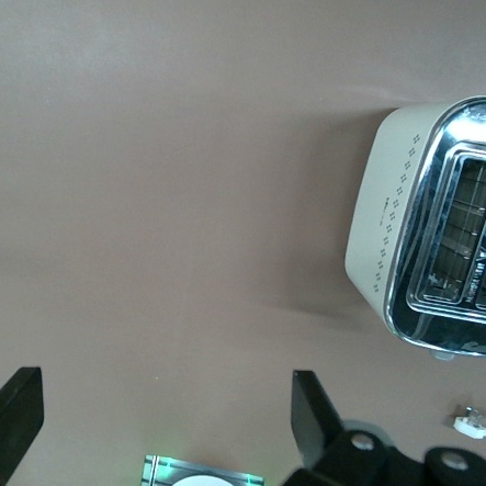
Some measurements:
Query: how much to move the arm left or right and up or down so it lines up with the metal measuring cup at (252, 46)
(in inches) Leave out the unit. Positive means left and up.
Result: not in this picture
